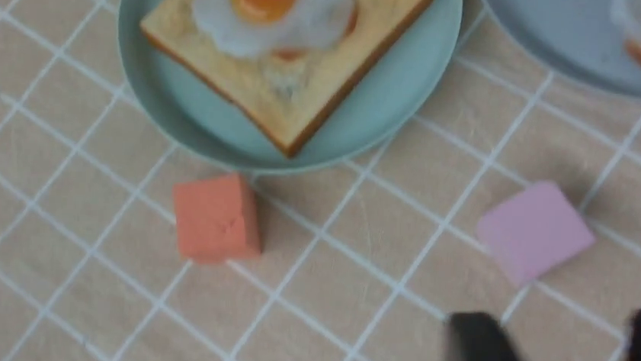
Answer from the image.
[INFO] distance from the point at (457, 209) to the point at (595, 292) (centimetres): 7.4
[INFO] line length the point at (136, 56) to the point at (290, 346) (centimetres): 18.1
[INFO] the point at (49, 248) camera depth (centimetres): 37.2
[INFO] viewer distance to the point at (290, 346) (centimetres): 34.3
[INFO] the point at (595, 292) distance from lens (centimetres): 33.3
